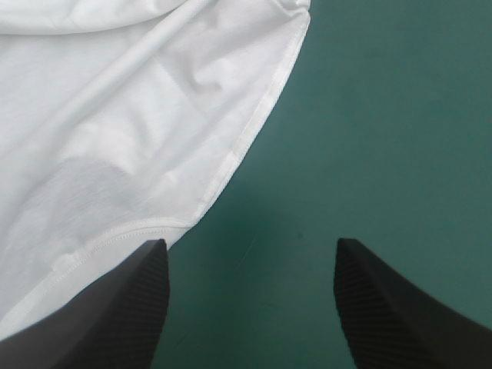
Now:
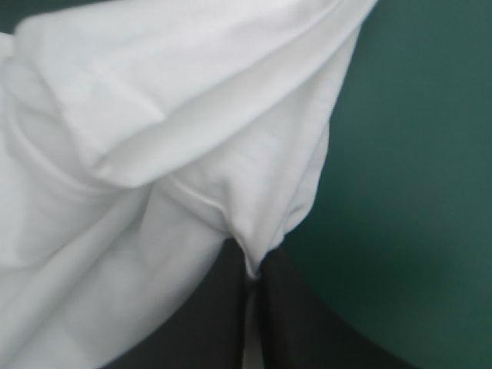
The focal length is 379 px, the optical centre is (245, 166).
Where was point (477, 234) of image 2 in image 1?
[370, 24]
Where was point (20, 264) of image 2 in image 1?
[163, 14]
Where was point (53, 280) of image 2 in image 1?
[180, 24]
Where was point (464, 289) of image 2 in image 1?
[364, 48]
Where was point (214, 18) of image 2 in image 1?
out of view
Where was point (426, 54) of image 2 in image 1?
out of view
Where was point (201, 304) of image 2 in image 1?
on the gripper
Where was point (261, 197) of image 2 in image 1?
out of view
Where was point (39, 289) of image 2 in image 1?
[173, 28]
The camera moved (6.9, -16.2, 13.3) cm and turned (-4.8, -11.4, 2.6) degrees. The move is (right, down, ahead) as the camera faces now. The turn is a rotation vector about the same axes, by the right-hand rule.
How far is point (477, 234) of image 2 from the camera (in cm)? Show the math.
In image 1: (370, 24)
Lens distortion: small
With the camera's turn undone = (370, 24) rotated by (4.8, 11.4, -2.6) degrees = (459, -37)
Shift in y = -37 − 234 = -271 px
Pixels from centre = -37 − 166 = -203 px
Depth = (focal length × move down − pixels from centre × move ahead) ÷ shift = (379 × (-16.2) − (-203) × 13.3) ÷ (-271) = (-6139.8 − (-2699.9)) ÷ (-271) = -3439.9 ÷ (-271) = 12.7 cm
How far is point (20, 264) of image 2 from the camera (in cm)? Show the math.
In image 1: (163, 14)
Lens distortion: small
With the camera's turn undone = (163, 14) rotated by (4.8, 11.4, -2.6) degrees = (231, -18)
Shift in y = -18 − 264 = -282 px
Pixels from centre = -18 − 166 = -184 px
Depth = (focal length × move down − pixels from centre × move ahead) ÷ shift = (379 × (-16.2) − (-184) × 13.3) ÷ (-282) = (-6139.8 − (-2447.2)) ÷ (-282) = -3692.6 ÷ (-282) = 13.1 cm
